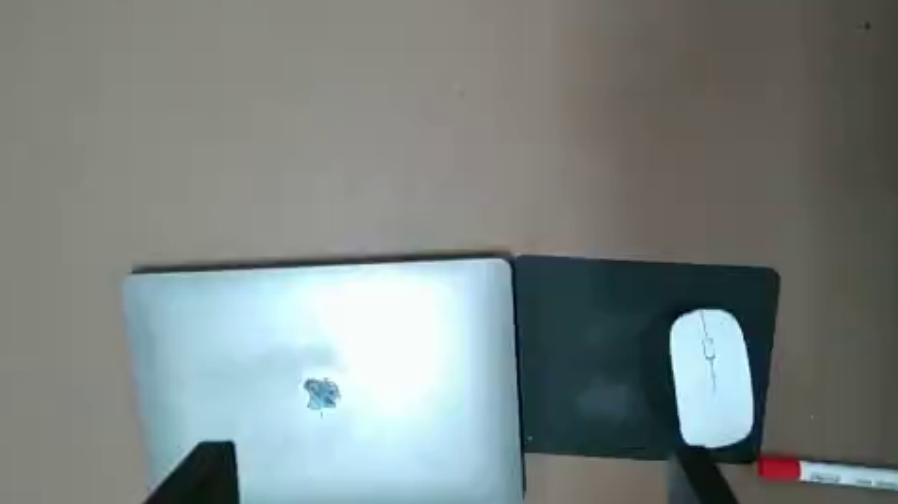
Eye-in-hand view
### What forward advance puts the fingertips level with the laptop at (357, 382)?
403mm.

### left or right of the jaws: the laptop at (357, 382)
Left.

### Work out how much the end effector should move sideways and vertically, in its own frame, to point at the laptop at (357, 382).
Left: 109mm, then down: 133mm.

